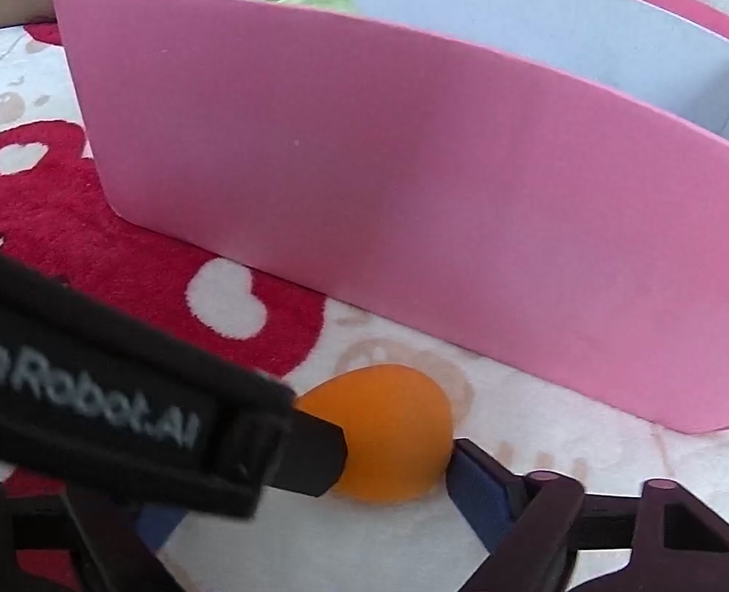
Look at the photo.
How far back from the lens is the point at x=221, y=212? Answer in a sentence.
The depth of the point at x=221, y=212 is 19.3 centimetres.
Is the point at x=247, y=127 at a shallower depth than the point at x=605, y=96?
No
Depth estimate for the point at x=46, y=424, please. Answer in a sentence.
From the viewpoint of this photo, the point at x=46, y=424 is 4.6 centimetres away.
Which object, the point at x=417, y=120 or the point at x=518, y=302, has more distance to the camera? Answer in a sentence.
Of the point at x=417, y=120 and the point at x=518, y=302, the one with the larger depth is the point at x=518, y=302.
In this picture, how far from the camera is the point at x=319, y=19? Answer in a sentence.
Looking through the camera, the point at x=319, y=19 is about 12.4 centimetres away.
